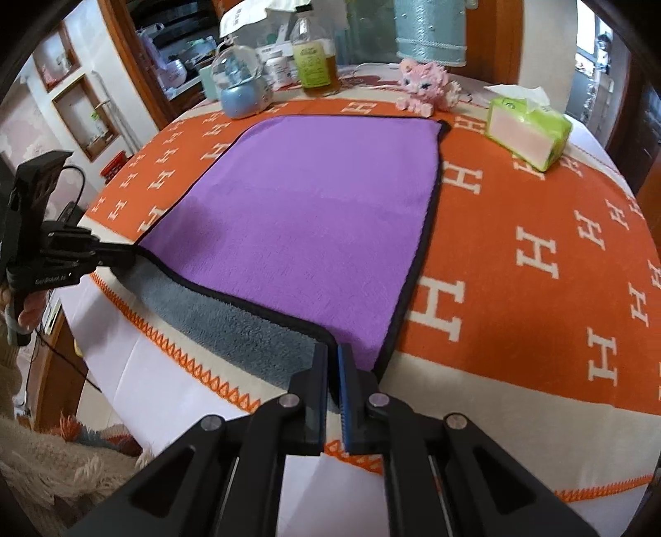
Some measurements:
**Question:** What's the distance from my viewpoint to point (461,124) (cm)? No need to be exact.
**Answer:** 27cm.

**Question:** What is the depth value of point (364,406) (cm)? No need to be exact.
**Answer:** 8cm.

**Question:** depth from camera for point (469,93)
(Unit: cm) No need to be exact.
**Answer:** 34cm.

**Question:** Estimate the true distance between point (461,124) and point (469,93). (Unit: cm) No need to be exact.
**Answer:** 19cm.

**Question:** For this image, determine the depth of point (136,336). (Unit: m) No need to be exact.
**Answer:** 0.19m.

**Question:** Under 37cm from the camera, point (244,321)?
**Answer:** Yes.

